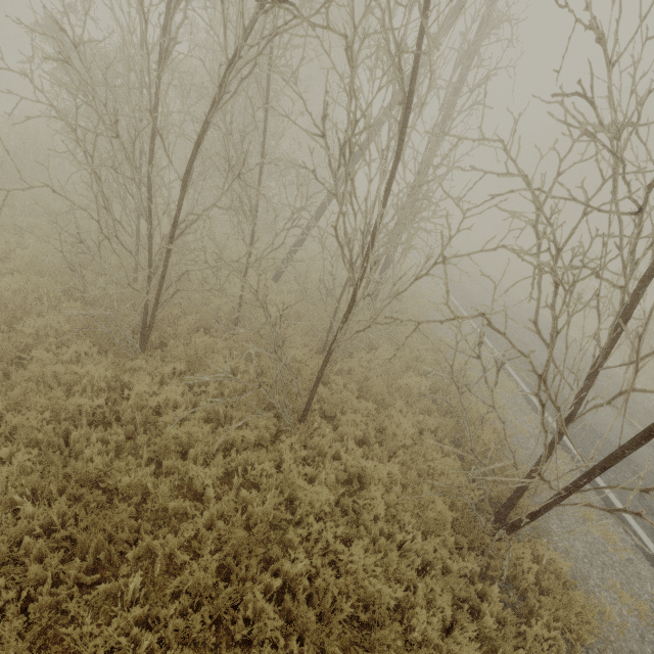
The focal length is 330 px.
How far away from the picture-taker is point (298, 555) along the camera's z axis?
4.21 meters

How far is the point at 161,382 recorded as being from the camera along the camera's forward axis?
643 centimetres

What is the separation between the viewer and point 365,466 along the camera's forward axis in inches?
236

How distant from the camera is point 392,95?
242 inches

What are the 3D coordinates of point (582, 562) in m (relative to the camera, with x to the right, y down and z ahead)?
(4.47, 4.11, 5.71)

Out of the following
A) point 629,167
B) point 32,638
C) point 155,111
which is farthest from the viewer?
point 629,167

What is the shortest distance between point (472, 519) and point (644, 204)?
4924mm

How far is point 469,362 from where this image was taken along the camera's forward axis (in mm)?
10383

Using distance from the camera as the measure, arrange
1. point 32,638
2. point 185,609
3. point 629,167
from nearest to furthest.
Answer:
point 32,638 → point 185,609 → point 629,167

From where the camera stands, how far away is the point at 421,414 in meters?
8.15

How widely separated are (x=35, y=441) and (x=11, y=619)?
2.22 m

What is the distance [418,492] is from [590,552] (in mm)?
3408

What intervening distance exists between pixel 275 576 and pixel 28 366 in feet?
16.4

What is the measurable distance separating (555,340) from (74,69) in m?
5.72

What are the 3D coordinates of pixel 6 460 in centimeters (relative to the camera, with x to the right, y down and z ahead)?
(-422, 176, 431)

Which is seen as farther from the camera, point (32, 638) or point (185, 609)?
point (185, 609)

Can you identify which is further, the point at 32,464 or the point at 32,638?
the point at 32,464

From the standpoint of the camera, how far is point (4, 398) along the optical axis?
4.64 metres

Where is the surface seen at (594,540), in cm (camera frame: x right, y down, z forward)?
(508, 405, 621)

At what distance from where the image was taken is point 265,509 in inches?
181

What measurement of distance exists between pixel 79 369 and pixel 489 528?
7.28 meters

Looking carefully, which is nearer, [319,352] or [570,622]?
[570,622]
